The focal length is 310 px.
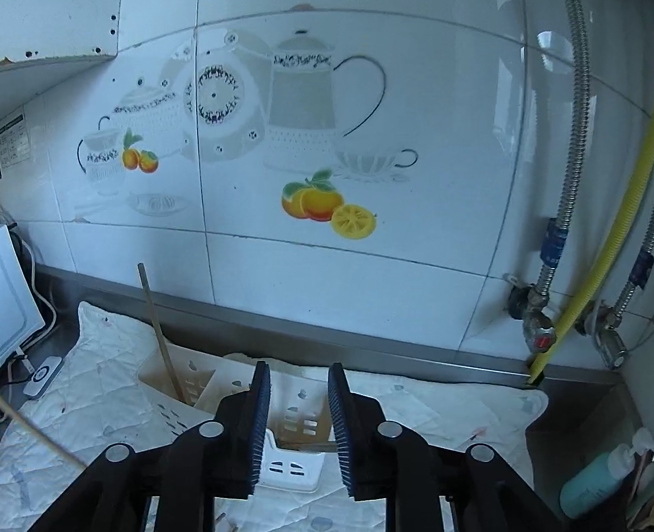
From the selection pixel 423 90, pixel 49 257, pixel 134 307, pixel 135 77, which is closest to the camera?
pixel 423 90

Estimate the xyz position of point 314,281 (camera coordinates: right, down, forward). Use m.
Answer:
(-0.014, 0.018, 0.358)

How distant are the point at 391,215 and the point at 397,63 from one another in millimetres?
151

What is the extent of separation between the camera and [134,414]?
33.8cm

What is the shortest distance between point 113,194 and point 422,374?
48.3 cm

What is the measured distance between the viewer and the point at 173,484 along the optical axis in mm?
50

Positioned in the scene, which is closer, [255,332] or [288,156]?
[288,156]

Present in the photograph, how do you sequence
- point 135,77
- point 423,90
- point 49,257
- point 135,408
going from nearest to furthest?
point 423,90 → point 135,77 → point 135,408 → point 49,257

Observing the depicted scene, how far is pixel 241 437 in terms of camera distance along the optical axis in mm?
69

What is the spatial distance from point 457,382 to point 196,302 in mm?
369

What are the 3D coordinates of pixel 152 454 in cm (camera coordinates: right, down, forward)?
(-4.4, 4.8, 6.0)

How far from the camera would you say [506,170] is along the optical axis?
25.6 cm

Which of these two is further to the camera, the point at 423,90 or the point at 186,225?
the point at 186,225

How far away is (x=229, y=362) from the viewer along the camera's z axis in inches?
11.21

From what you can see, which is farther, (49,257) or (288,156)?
(49,257)

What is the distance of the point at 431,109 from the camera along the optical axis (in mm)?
249

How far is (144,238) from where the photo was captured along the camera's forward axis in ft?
1.247

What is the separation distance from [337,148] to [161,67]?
0.742ft

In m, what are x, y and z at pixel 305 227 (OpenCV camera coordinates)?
(-0.023, -0.041, 0.329)

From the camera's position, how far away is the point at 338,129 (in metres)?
0.275

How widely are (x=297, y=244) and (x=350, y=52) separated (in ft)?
0.690

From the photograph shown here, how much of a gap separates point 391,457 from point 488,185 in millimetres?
277

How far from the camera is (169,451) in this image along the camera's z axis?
6.0 centimetres
